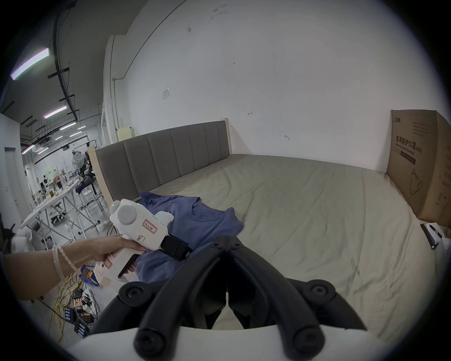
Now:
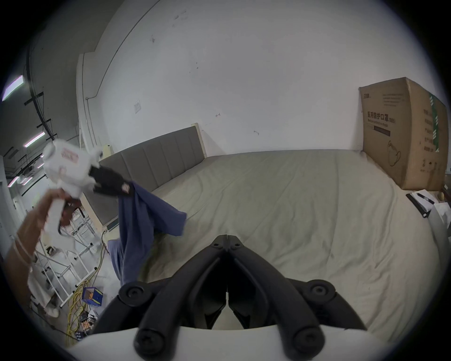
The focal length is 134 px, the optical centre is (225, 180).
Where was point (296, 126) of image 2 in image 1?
[327, 137]
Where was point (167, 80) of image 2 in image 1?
[201, 71]
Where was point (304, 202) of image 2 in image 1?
[334, 216]
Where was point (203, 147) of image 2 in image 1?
[230, 143]
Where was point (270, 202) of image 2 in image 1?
[302, 211]
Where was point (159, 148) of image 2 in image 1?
[187, 137]
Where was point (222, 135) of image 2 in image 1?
[251, 134]
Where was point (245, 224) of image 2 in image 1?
[279, 231]
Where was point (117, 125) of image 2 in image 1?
[142, 109]
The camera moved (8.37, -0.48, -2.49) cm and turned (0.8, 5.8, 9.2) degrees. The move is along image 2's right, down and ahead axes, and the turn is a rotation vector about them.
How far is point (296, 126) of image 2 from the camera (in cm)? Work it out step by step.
Match in image 1: (327, 137)
Lens distortion: too large to triangulate
Estimated depth ≈ 89.3 cm
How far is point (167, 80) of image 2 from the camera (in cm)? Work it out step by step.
Match in image 1: (201, 71)
Lens distortion: too large to triangulate
Estimated depth ≈ 118.9 cm
